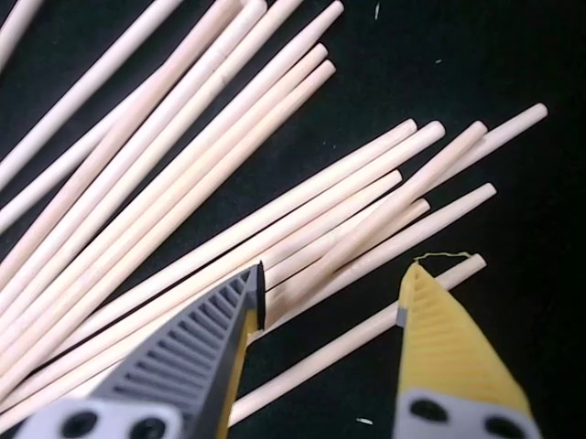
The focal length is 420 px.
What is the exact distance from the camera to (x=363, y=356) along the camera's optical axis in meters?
0.134

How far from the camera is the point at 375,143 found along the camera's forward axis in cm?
13.1

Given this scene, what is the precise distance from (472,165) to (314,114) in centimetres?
5.1

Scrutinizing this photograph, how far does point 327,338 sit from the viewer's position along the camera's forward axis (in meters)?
0.135

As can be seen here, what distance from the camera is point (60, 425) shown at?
0.067 m

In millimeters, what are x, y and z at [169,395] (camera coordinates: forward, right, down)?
(77, -21, 34)

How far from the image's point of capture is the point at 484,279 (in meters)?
0.129

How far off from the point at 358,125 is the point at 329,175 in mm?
18

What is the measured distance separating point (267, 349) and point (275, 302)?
16 mm

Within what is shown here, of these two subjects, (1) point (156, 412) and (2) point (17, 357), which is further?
(2) point (17, 357)

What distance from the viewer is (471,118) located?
0.128m

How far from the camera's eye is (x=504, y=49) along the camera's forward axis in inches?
4.98

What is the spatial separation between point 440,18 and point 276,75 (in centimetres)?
5.3

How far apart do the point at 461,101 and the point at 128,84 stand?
10.7 cm

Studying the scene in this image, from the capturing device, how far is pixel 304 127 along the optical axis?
13.3 cm

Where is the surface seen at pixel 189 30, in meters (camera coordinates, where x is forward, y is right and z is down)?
(0.136, -0.030, -0.060)

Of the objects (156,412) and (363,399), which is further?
(363,399)

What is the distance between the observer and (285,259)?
0.136 meters

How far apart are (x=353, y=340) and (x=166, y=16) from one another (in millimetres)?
121

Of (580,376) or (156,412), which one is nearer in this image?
(156,412)

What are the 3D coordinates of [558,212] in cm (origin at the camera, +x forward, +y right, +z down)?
(12.7, 8.4, 0.0)
